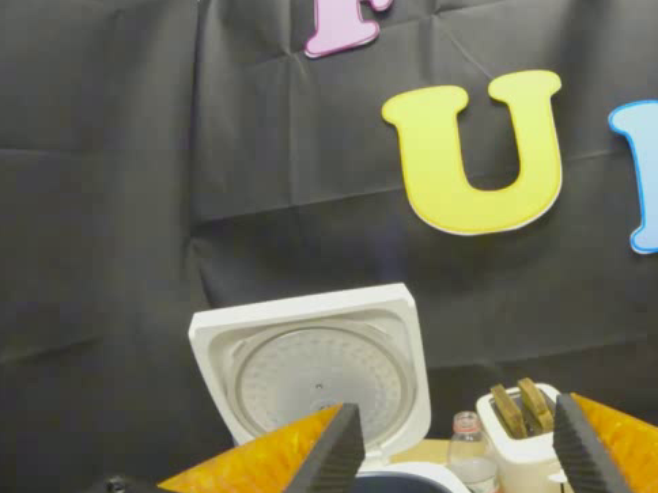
lens-to-point (545, 393) distance: 56 centimeters
camera-nearest of point (600, 141) and the white toaster at (526, 462): the white toaster at (526, 462)
depth of point (210, 117): 104 centimeters
the white toaster at (526, 462) → point (600, 141) length: 64 centimeters
point (441, 165) distance to camera: 80 centimeters
depth at point (250, 284): 99 centimeters
estimated 3D distance, point (499, 45) to point (210, 117): 72 centimeters
